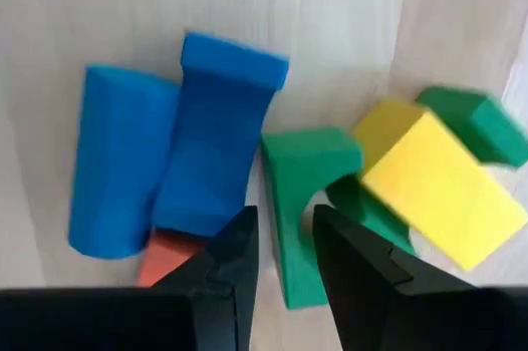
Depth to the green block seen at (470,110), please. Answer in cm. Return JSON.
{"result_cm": 9.9}
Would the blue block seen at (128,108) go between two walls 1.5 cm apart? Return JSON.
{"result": false}
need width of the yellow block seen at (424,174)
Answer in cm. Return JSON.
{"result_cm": 2.9}
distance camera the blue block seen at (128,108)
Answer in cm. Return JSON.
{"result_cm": 9.5}
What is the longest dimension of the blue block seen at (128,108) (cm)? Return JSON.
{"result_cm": 6.2}
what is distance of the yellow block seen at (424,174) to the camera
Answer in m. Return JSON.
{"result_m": 0.104}
